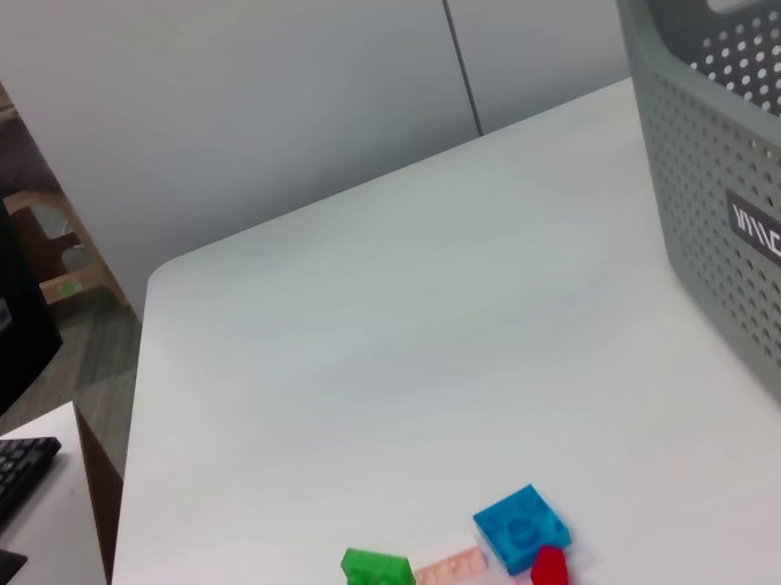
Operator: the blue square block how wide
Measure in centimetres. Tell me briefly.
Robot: About 3.2 cm across.
